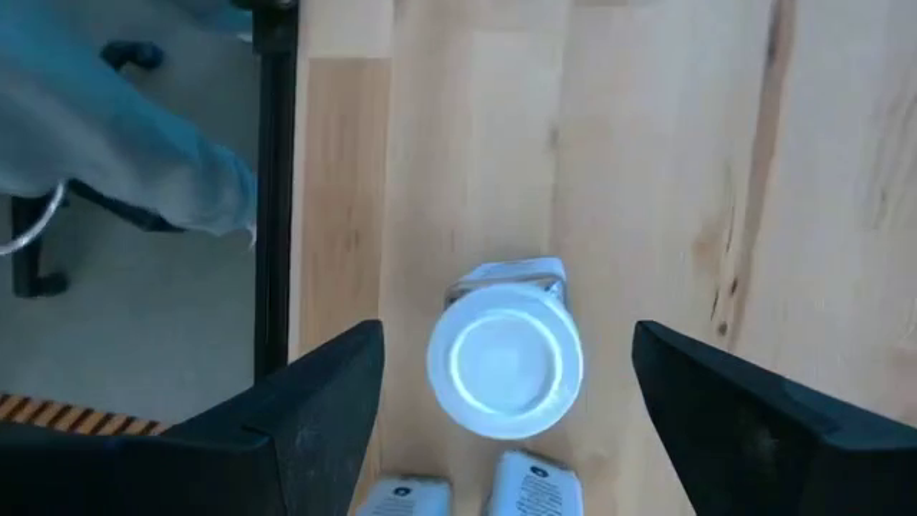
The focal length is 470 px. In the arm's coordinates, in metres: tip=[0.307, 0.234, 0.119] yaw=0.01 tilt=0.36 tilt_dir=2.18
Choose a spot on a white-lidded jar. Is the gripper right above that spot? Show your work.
White-lidded jar: at (505, 366)
Where the gripper would land: (520, 322)
Gap right in the picture: about -0.004 m
Gap up in the picture: about -0.013 m
Picture right, in the arm's axes = (cos(yaw), sin(yaw)) = (cos(0.01), sin(0.01)) = (1.000, 0.010)
Picture up, in the arm's axes = (-sin(yaw), cos(yaw)) = (-0.010, 1.000)
Move = gap right * picture right + gap up * picture up = -0.004 * (1.000, 0.010) + (-0.013) * (-0.010, 1.000) = (-0.004, -0.013) m
Target = tip + move = (0.307, 0.234) + (-0.004, -0.013) = (0.303, 0.221) m
Length of the move = sqrt((-0.004)^2 + (-0.013)^2) = 0.014 m
Lined up (within 0.02 m)? 0.014 < 0.02, so yes
